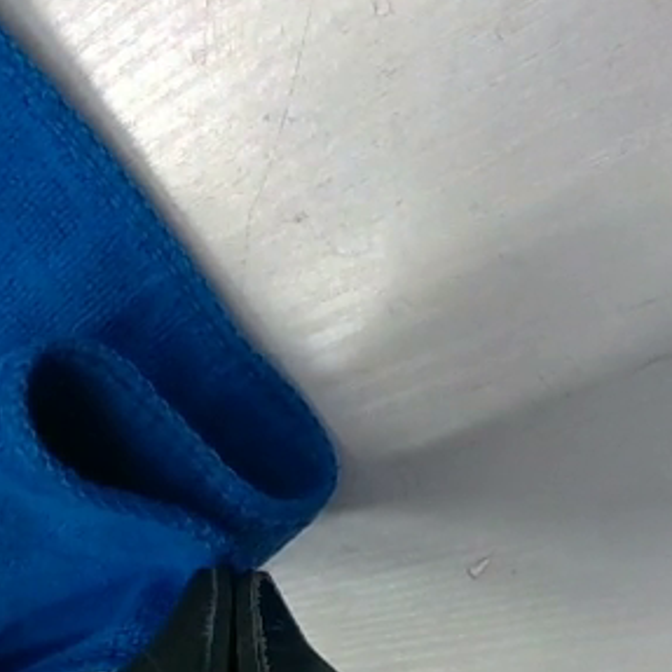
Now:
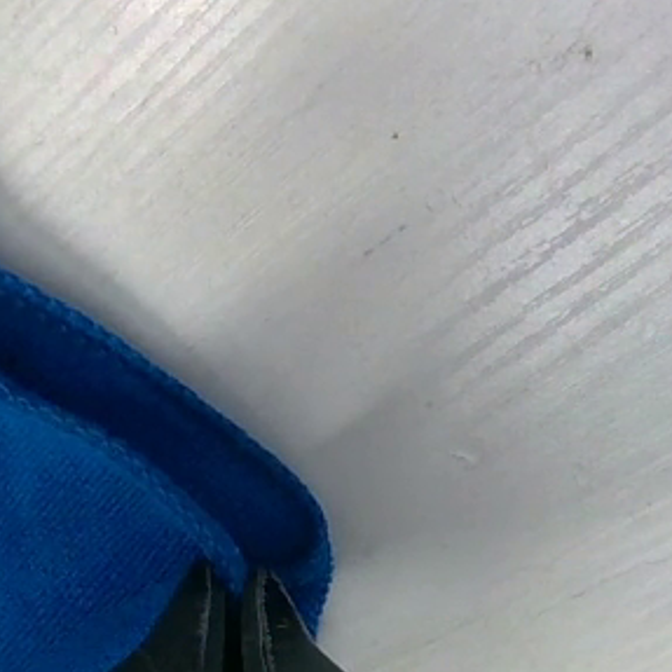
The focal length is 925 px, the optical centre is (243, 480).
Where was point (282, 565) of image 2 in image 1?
moved
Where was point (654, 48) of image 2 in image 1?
out of view
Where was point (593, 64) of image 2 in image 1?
out of view
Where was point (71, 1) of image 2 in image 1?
out of view
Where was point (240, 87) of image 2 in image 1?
out of view
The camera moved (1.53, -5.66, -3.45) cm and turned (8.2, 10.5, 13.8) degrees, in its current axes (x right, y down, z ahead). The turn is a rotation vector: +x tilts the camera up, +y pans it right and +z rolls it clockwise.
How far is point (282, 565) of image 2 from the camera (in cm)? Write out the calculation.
Match in image 1: it moved, so can't triangulate
Depth by eye ~ 15.1 cm
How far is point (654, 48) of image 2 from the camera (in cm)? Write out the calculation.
Match in image 1: out of view, so can't triangulate
Depth by eye ~ 11.5 cm
